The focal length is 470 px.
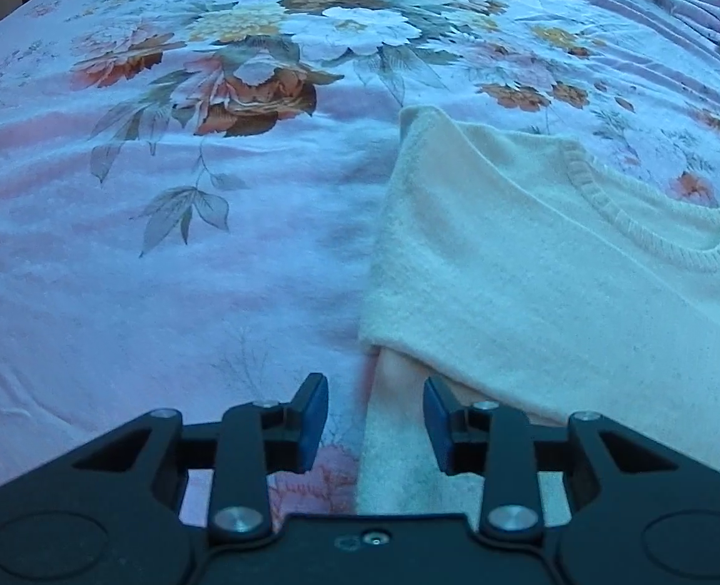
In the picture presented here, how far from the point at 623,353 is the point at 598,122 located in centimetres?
22.7

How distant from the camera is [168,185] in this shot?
0.848ft

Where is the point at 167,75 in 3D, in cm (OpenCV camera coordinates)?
(-16.1, -17.8, 33.3)

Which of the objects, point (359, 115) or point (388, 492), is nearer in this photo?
point (388, 492)

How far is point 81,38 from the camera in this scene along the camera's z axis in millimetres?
389

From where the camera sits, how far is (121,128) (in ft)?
0.953

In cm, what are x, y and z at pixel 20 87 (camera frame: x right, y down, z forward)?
(-32.9, -19.2, 32.6)

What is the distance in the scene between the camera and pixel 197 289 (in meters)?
0.217

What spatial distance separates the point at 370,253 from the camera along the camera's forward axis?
235 millimetres

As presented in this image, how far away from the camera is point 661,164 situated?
1.030 feet

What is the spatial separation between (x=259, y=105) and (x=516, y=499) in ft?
1.023

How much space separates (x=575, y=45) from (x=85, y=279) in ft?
1.742

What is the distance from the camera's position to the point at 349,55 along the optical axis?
0.357 m

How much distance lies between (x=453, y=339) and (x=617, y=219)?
15.0cm

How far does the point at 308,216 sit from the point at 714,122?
0.460 metres

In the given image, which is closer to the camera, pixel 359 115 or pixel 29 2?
pixel 359 115

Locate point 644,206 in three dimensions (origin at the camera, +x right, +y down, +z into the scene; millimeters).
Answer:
(195, -57, 273)

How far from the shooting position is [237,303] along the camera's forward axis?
0.214m

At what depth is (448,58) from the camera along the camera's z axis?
366 millimetres

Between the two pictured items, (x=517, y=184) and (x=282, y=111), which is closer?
(x=517, y=184)

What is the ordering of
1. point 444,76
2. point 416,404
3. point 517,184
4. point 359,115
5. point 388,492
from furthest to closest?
1. point 444,76
2. point 359,115
3. point 517,184
4. point 416,404
5. point 388,492

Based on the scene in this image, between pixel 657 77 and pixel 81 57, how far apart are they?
2.066ft

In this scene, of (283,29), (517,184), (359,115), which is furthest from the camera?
(283,29)
